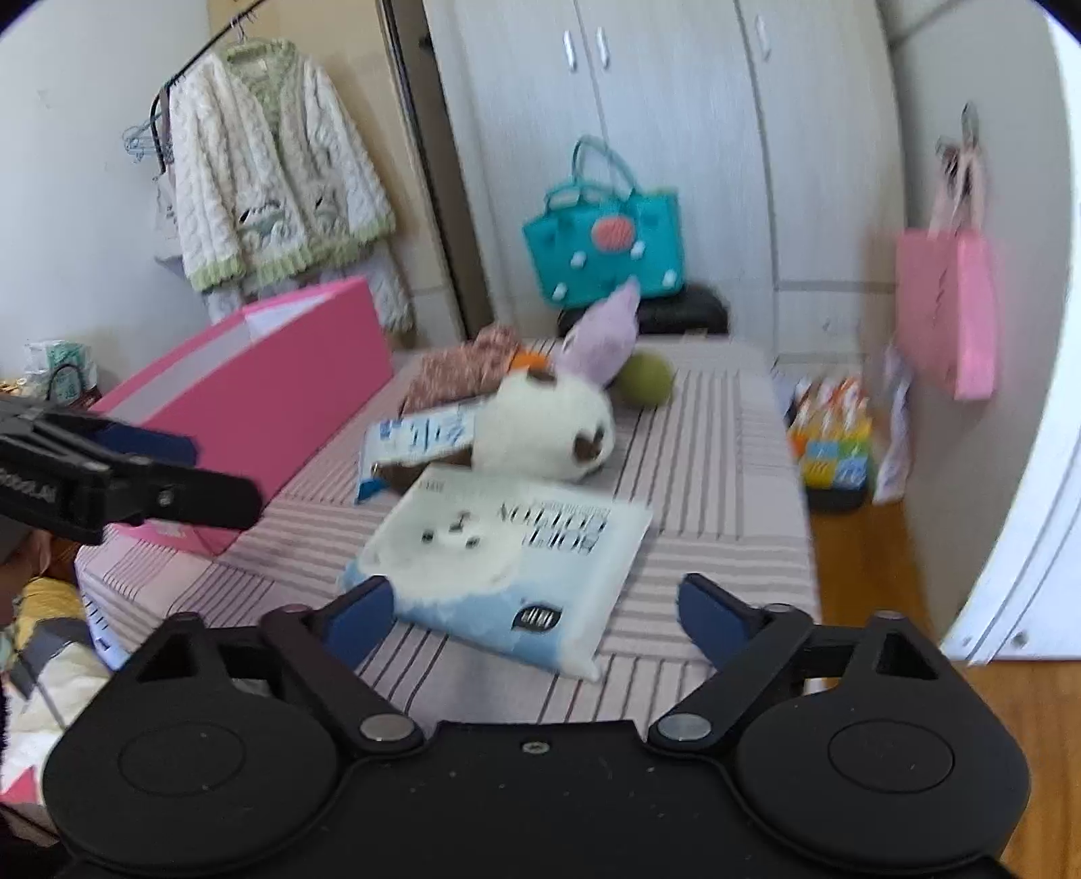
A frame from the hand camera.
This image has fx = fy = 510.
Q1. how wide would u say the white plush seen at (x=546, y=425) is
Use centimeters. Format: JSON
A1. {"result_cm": 7.9}

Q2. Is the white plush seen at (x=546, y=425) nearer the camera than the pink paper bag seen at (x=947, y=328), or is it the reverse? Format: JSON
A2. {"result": "white plush"}

